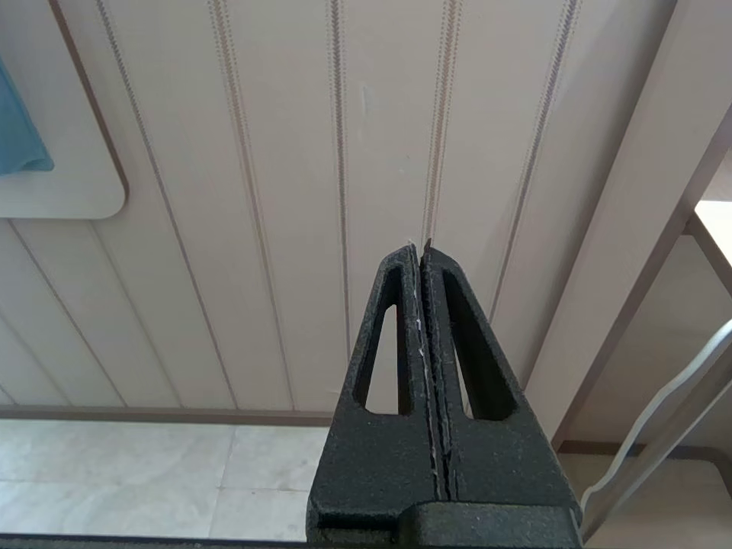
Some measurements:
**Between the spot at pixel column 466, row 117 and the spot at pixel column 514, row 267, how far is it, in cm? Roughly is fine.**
23 centimetres

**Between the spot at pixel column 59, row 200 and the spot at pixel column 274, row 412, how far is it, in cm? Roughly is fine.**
54 centimetres

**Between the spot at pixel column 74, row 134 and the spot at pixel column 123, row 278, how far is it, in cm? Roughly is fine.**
24 centimetres

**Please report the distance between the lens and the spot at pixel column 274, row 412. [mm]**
962 millimetres

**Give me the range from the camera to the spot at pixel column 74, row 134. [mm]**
552 millimetres

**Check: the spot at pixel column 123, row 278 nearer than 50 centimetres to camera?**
no

